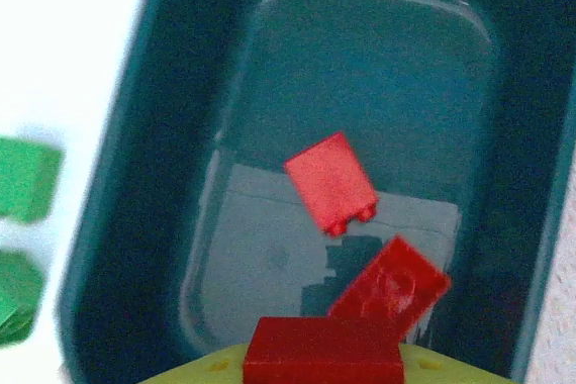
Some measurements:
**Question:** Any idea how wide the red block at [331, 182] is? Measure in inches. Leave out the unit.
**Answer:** 1.3

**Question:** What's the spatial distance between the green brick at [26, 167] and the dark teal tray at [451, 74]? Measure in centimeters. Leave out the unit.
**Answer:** 22.2

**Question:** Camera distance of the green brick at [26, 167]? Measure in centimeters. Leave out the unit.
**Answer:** 20.1

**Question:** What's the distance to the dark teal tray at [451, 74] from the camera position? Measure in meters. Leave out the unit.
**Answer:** 0.201

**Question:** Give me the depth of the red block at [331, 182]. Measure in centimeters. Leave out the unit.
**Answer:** 18.7

